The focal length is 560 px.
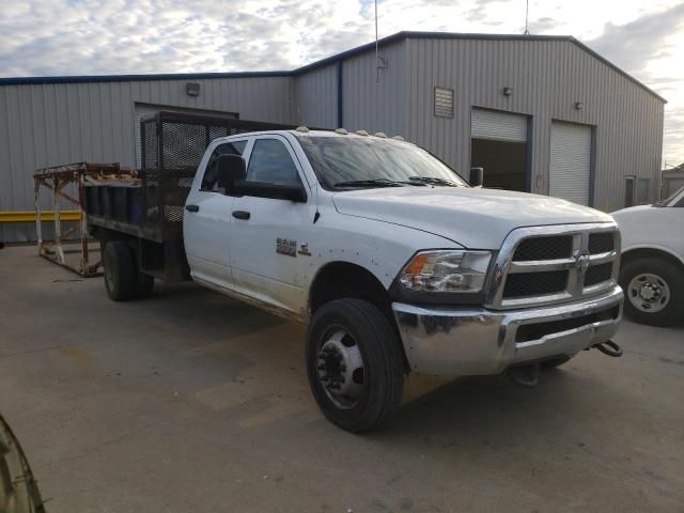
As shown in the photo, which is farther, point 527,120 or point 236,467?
point 527,120

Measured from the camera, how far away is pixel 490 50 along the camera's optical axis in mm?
15953

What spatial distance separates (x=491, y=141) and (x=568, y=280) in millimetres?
16281

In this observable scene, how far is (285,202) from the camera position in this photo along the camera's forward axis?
4309 millimetres

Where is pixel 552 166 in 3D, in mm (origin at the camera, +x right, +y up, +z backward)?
(6904, 2969, -18547)

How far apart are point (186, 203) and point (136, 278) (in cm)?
211

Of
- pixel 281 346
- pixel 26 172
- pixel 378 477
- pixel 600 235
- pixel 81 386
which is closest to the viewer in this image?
pixel 378 477

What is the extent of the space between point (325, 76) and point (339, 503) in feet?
49.4

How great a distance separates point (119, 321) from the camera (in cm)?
652

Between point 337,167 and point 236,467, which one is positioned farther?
point 337,167

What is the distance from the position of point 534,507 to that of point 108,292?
648 cm

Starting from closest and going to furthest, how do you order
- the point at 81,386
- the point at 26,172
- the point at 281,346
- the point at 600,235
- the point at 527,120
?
the point at 600,235, the point at 81,386, the point at 281,346, the point at 26,172, the point at 527,120

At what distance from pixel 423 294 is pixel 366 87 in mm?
12647

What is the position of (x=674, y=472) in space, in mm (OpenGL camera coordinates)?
(1868, -1215, -3166)

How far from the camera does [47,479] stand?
3.07 meters

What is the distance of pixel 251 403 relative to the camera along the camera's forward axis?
4125mm

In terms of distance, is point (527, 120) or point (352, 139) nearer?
point (352, 139)

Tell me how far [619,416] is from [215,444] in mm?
2753

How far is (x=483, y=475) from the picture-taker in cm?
314

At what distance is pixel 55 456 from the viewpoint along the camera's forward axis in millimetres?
3322

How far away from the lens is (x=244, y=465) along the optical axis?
127 inches

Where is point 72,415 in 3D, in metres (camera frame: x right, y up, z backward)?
(-1.87, -1.10, -3.90)

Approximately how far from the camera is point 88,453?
3361mm
